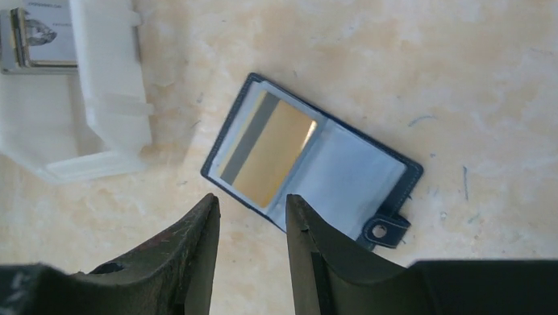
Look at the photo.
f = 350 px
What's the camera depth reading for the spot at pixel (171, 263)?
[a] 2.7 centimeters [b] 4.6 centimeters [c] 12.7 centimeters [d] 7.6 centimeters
d
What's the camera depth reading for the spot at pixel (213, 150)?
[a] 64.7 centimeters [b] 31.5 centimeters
b
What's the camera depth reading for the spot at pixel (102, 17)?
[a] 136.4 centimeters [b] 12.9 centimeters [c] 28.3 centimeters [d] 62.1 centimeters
c
